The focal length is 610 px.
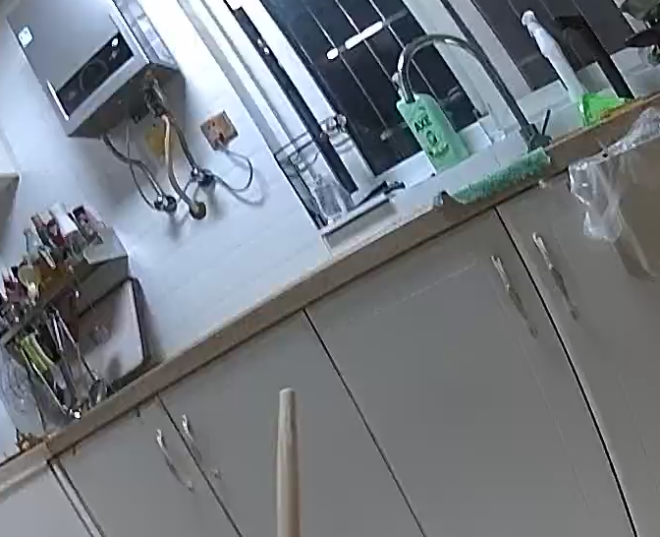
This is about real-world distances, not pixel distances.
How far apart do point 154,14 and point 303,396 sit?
1.28 metres

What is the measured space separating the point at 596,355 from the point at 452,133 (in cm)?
79.5

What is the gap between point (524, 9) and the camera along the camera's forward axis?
149.4 cm

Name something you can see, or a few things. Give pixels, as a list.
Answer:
- wooden chopstick (286, 474)

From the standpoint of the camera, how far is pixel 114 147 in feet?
5.67

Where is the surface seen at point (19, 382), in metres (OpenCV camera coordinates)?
(-1.013, 0.329, 1.765)

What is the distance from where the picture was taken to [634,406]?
88.4 cm

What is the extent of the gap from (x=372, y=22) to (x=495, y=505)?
131.4 cm

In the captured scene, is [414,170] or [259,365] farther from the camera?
[414,170]

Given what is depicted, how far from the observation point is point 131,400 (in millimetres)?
1183

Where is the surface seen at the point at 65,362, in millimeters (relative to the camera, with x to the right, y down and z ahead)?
(-790, 254, 1673)

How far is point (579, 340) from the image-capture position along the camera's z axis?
35.66 inches

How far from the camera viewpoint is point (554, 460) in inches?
37.16

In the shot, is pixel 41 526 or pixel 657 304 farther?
pixel 41 526

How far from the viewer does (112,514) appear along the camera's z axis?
4.075 ft

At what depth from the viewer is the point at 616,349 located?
884mm

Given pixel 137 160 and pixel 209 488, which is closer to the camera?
pixel 209 488

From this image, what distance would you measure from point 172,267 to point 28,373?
1.917ft
